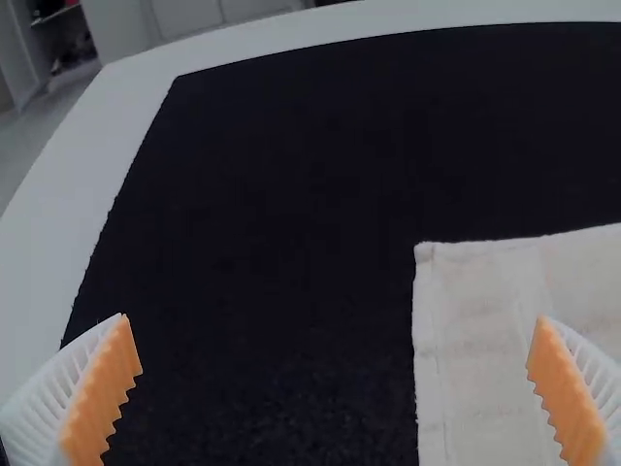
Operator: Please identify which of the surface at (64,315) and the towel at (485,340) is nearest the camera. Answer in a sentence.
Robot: Looking at the surface at (64,315) and the towel at (485,340), what sits nearer the lens is the towel at (485,340).
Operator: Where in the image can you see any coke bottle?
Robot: This photo doesn't show any coke bottle.
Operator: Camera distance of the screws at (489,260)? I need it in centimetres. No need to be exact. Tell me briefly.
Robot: I don't see the screws anywhere in the frame.
